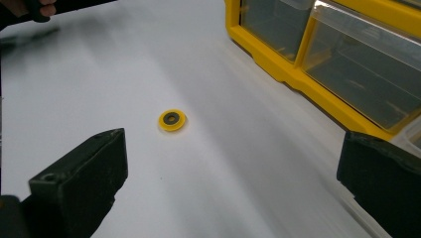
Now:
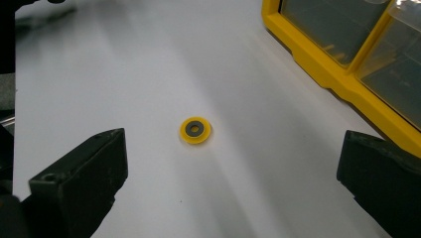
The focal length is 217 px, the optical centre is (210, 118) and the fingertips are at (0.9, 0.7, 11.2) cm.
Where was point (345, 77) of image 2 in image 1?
[293, 70]
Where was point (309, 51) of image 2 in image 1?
[265, 53]
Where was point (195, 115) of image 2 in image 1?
[172, 108]
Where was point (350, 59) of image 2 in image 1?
[295, 56]
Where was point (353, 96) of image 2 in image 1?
[302, 85]
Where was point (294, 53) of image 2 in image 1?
[254, 56]
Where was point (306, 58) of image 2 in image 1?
[263, 58]
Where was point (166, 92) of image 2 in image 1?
[145, 92]
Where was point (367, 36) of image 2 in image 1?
[302, 35]
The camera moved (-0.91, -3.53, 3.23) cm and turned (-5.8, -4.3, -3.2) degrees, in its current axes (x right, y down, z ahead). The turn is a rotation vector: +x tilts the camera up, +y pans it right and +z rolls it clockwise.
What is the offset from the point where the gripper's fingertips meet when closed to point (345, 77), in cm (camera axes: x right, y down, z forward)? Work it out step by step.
Same point in image 1: (293, 70)
Lens distortion: small
Corrected for the turn = (293, 70) rotated by (5.8, 4.3, 3.2) degrees = (318, 50)
Parallax in x = 318 - 345 = -27 px
Pixels from centre = 318 - 210 = 108 px
Depth = (focal length · move right - pixels from centre · move ahead) / parallax = (217 · (-0.91) - 108 · 3.23) / (-27) = (-197.47 - 348.84) / (-27) = -546.31 / (-27) = 20.2 cm
Right of the camera ≈ 12.7 cm
Down from the camera ≈ -3.9 cm
Offset = (right, down, depth) - fingertips = (12.7, -3.9, 20.2) - (0.9, 0.7, 11.2) = (11.8, -4.6, 9.0) cm
Between the fingers? no
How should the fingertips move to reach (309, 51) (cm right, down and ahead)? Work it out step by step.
Same point in image 1: (265, 53)
Lens distortion: small
Corrected for the turn = (265, 53) rotated by (5.8, 4.3, 3.2) degrees = (290, 30)
Parallax in y = 30 - 51 = -21 px
Pixels from centre = 30 - 118 = -88 px
Depth = (focal length · move down - pixels from centre · move ahead) / parallax = (217 · (-3.53) - (-88) · 3.23) / (-21) = (-766.01 - (-284.24)) / (-21) = -481.77 / (-21) = 22.9 cm
Right of the camera ≈ 10.6 cm
Down from the camera ≈ -7.3 cm
Offset = (right, down, depth) - fingertips = (10.6, -7.3, 22.9) - (0.9, 0.7, 11.2) = (9.7, -8.0, 11.7) cm
Between the fingers? no
